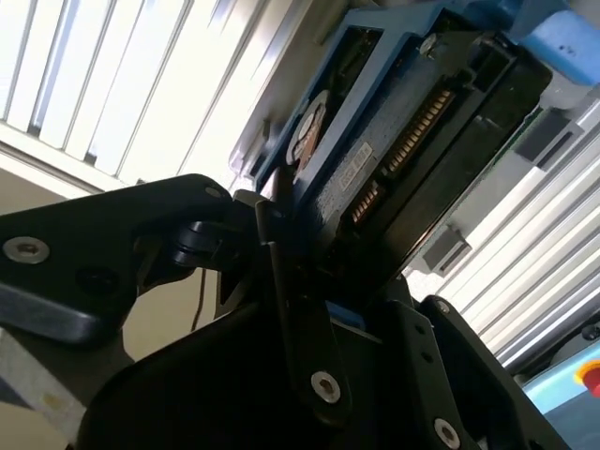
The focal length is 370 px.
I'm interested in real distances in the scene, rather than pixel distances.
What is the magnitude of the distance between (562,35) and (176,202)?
0.097 m

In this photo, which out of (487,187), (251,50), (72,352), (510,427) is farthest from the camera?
(487,187)

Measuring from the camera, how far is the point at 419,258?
1.057ft

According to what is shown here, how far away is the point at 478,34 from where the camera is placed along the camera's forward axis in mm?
89

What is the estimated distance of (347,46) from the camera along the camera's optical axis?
0.174 metres

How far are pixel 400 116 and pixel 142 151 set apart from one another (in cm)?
23.1

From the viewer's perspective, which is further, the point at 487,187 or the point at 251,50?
the point at 487,187

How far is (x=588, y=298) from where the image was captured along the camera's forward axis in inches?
14.34

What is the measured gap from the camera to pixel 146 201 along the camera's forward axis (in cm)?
9.2

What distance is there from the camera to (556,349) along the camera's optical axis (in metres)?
0.394

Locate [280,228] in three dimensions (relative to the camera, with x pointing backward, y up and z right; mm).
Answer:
(-115, -2, -5)

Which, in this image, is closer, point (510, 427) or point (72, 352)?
point (72, 352)

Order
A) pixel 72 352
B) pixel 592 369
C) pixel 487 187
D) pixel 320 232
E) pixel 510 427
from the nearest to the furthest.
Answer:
pixel 72 352
pixel 510 427
pixel 320 232
pixel 487 187
pixel 592 369

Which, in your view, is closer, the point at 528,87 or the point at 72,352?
the point at 72,352

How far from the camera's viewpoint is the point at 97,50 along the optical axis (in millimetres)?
246

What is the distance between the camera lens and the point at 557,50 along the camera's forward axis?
0.080 m

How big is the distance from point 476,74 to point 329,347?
7.2 centimetres

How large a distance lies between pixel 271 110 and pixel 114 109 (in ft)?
0.372

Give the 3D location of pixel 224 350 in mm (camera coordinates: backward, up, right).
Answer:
(-74, -25, -15)

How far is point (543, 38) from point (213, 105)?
0.221 metres

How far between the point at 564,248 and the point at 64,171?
43.3 centimetres

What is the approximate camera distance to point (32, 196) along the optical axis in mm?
301

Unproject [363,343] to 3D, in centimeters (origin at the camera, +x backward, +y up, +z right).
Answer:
(-9.4, -3.1, 1.7)
